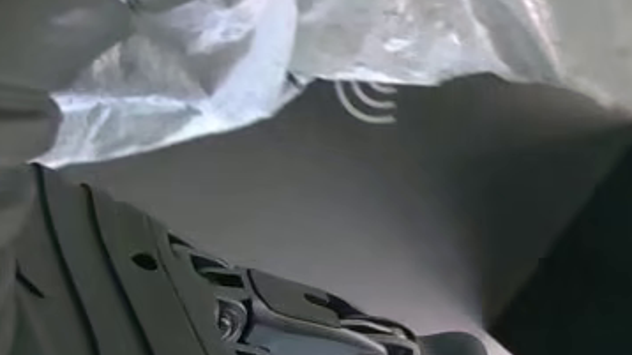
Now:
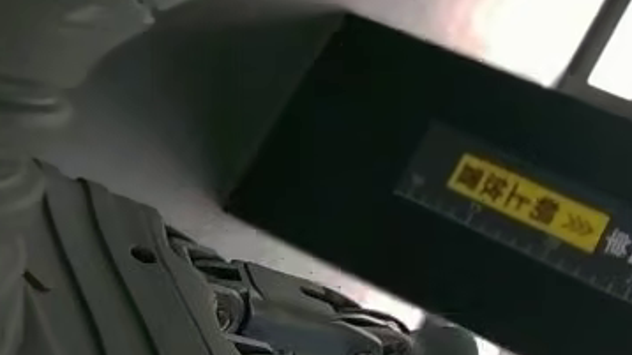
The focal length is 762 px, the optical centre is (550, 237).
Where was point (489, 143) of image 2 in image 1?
out of view
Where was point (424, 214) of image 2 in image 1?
out of view
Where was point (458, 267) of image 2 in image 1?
out of view
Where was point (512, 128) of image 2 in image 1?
out of view
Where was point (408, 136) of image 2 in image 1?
out of view
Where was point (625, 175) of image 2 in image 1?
out of view
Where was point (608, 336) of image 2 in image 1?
out of view
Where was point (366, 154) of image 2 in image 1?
out of view
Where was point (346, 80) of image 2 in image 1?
out of view
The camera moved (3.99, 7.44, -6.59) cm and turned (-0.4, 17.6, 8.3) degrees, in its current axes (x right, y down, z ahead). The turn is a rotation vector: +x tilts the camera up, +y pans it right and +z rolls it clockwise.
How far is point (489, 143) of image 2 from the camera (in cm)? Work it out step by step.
Same point in image 1: out of view, so can't triangulate
Estimated depth: about 42.3 cm
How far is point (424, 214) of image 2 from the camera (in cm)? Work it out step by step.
Same point in image 1: out of view, so can't triangulate
Estimated depth: about 41.8 cm
